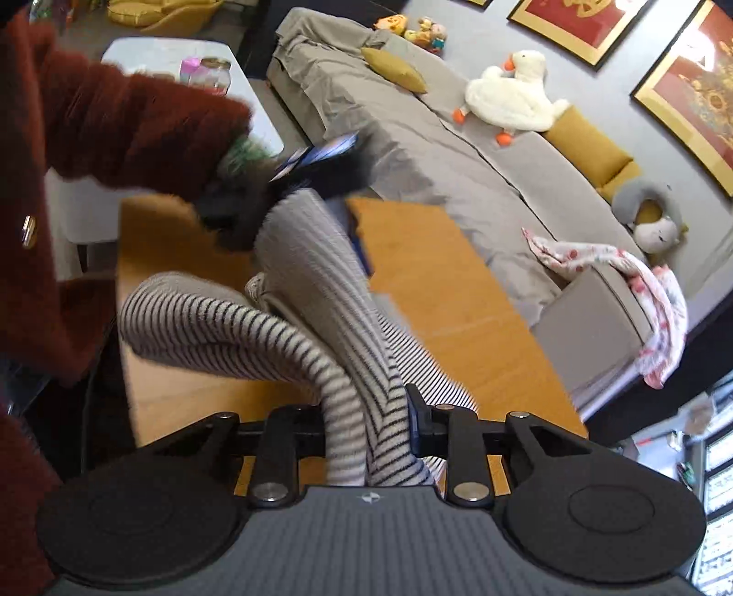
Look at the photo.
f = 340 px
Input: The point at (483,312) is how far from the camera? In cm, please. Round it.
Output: roughly 51 cm
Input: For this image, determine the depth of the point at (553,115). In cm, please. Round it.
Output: roughly 128 cm
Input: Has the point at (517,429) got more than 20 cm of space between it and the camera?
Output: no
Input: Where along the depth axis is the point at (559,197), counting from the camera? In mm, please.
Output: roughly 1230 mm
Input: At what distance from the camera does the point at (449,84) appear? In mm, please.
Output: roughly 1564 mm
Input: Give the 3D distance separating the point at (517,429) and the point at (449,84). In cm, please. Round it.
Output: roughly 202 cm
